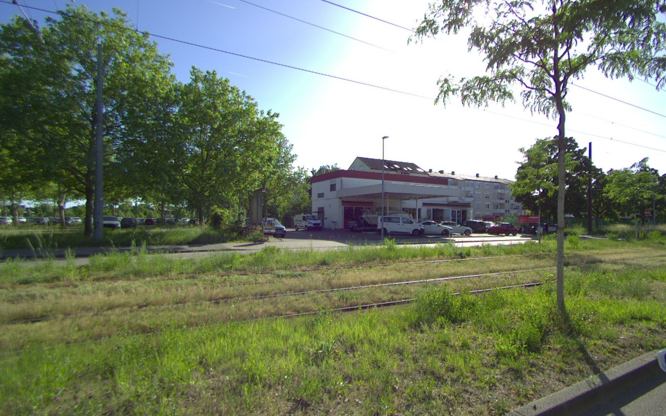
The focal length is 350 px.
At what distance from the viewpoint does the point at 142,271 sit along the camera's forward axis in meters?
8.86

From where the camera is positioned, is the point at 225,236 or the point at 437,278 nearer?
the point at 437,278

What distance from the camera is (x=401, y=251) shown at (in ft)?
44.1

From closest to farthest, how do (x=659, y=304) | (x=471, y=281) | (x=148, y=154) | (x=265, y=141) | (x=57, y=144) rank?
(x=659, y=304) → (x=471, y=281) → (x=57, y=144) → (x=148, y=154) → (x=265, y=141)

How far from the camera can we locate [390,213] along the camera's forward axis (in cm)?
3607

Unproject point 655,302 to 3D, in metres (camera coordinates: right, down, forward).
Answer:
(4.74, 1.33, 5.15)

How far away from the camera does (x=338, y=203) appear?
144ft

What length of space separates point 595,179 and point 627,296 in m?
57.7

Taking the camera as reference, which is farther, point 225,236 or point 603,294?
point 225,236

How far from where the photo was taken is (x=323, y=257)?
11586mm

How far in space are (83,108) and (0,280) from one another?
65.2 ft

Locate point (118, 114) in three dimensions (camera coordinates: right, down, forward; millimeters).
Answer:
(-14985, -6273, 24705)

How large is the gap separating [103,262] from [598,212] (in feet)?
210

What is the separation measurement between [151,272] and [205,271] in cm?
120

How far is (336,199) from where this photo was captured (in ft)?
146

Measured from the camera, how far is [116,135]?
2841cm

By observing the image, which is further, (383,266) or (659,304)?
(383,266)

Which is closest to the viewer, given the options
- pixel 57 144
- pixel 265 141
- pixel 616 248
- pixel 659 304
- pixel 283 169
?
pixel 659 304

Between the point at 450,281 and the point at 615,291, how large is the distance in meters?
2.83

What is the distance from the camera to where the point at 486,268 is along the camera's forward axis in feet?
32.3

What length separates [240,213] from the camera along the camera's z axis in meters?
32.0

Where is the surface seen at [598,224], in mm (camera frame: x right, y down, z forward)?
(38786, 2319, 51184)

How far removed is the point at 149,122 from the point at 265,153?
364 inches
